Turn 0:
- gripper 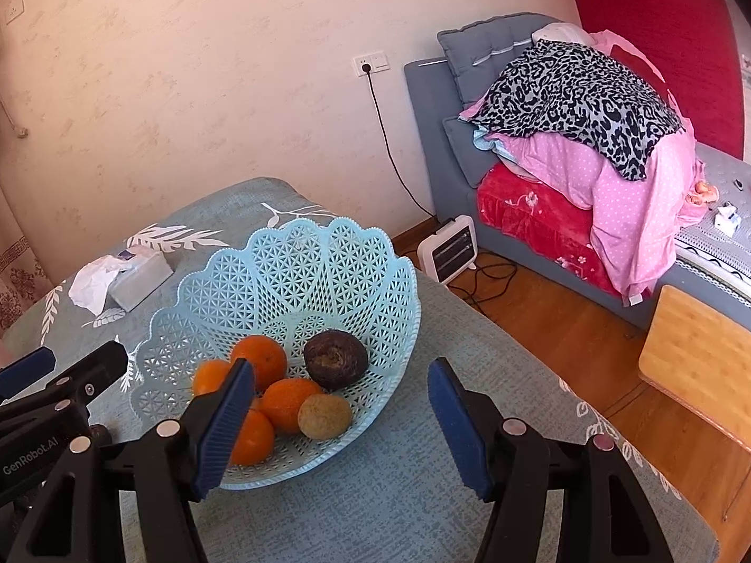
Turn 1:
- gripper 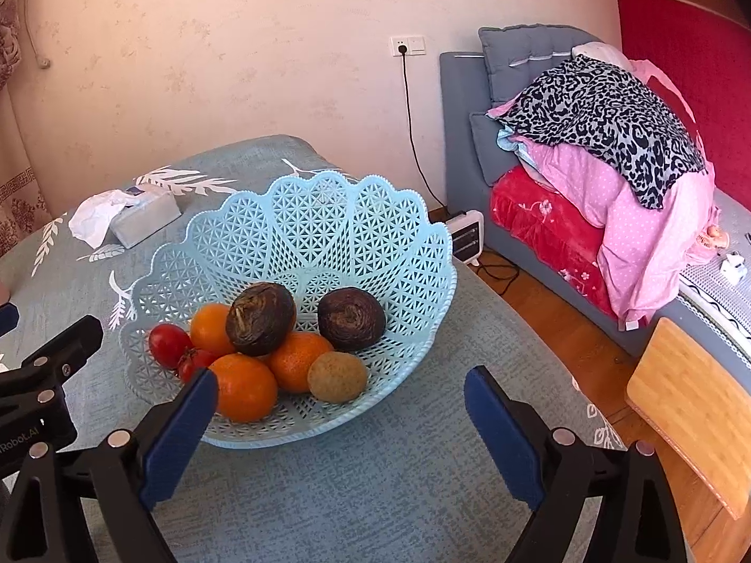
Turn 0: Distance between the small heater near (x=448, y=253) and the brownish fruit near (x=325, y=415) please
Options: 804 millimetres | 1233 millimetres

1233 millimetres

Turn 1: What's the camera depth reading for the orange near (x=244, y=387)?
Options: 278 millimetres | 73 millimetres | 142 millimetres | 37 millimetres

142 millimetres

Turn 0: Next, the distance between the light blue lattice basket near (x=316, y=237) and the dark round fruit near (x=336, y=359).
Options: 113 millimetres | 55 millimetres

113 millimetres

